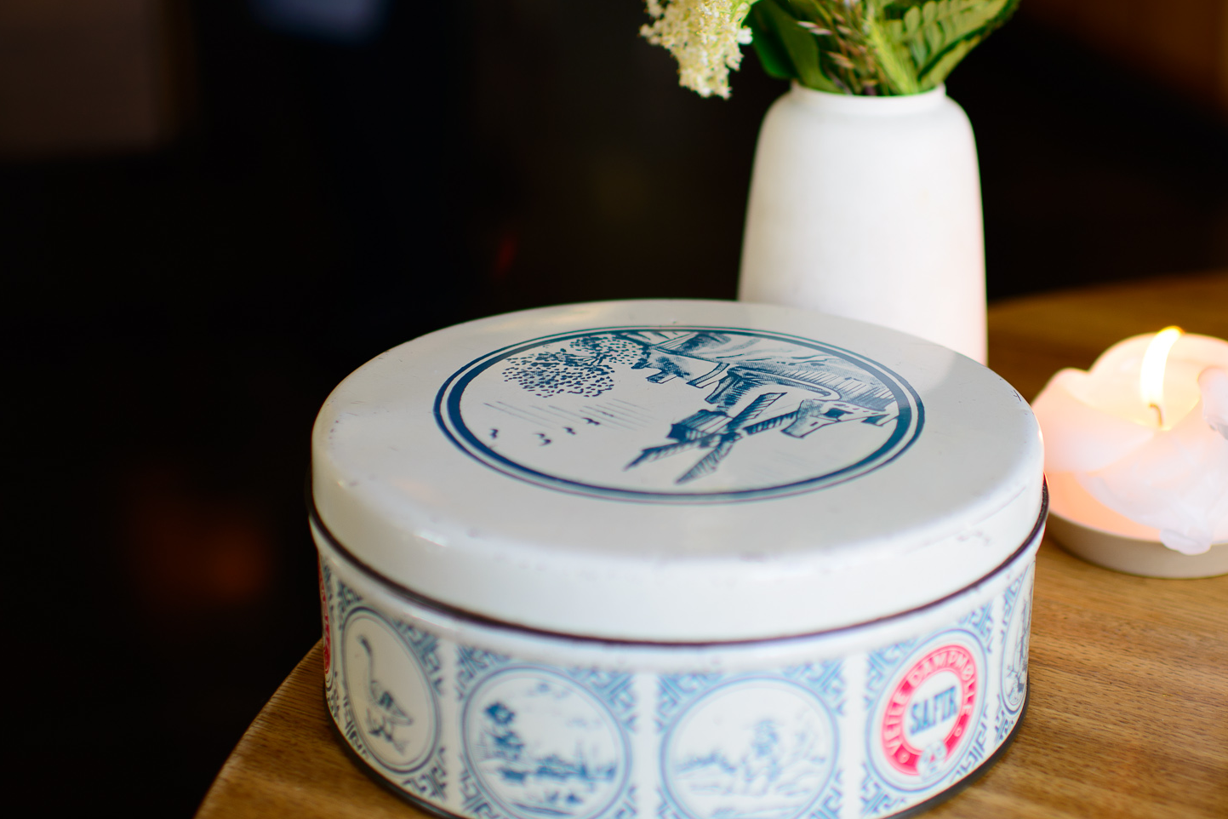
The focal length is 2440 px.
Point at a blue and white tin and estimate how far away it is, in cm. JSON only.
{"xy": [678, 569], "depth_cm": 64.7}
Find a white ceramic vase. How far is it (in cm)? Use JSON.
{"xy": [870, 214], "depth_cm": 82.7}
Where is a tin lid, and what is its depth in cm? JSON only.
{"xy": [676, 472], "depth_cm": 69.1}
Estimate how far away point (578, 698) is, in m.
0.659
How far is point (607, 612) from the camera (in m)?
0.650
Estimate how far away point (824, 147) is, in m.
0.825
